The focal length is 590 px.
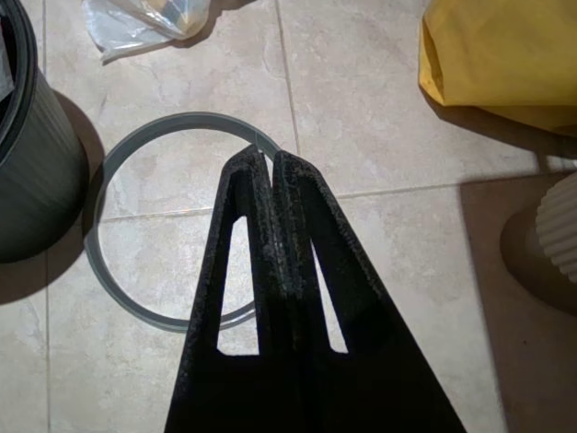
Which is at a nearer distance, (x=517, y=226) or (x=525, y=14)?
(x=525, y=14)

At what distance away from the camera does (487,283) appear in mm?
674

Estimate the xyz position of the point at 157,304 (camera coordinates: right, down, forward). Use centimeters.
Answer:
(-14.5, 9.7, 64.8)

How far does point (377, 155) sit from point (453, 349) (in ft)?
0.749

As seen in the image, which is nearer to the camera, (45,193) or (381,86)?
(45,193)

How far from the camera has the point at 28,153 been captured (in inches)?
18.73

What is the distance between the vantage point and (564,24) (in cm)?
54.3

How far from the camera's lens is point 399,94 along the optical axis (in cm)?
72.1

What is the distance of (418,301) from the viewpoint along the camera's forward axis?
2.183 ft

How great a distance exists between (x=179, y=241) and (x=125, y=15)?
0.286 meters

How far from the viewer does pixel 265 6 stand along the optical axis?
2.417ft

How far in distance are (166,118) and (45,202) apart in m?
0.192

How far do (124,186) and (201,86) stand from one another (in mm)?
154

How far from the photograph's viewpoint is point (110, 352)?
2.079ft

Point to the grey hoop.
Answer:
(114, 245)

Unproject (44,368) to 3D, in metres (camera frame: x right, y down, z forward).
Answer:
(-0.265, 0.165, 0.626)

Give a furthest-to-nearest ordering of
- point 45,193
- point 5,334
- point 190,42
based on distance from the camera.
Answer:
point 190,42 > point 5,334 > point 45,193

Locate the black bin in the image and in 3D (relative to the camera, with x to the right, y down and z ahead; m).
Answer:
[21, 182], at (-0.231, -0.029, 0.492)

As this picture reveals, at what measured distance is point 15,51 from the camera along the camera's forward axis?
49.2cm
